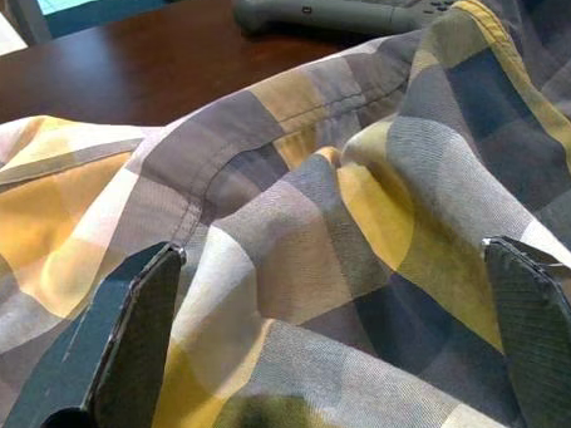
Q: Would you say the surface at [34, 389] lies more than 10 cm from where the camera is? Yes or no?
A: no
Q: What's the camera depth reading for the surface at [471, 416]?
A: Estimated at 12.1 cm.
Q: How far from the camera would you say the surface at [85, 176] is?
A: The depth is 25.3 cm.
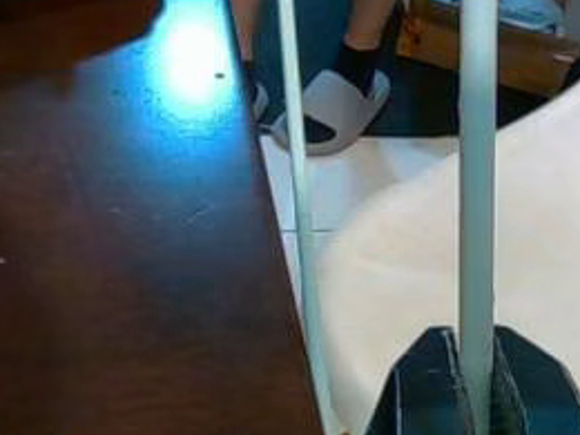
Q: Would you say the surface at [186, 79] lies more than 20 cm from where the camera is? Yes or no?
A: yes
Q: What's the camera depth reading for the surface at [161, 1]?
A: Estimated at 33.5 cm.
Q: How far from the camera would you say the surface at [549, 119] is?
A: The depth is 82.4 cm.
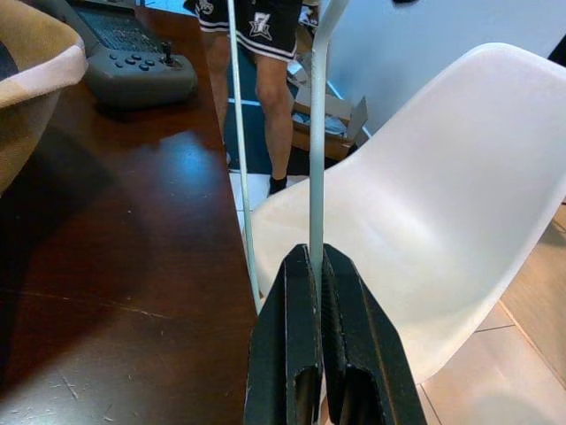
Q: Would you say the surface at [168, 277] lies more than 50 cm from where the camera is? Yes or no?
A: no
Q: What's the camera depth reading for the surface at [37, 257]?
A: Estimated at 18.9 cm.
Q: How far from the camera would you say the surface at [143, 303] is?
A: The depth is 18.9 cm.
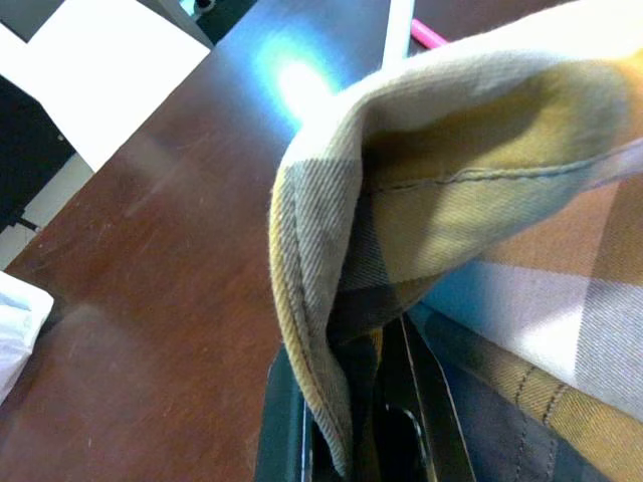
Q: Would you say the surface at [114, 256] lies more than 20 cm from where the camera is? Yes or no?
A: yes
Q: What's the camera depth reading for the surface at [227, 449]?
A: Estimated at 21.0 cm.
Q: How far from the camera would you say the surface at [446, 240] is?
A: The depth is 6.5 cm.
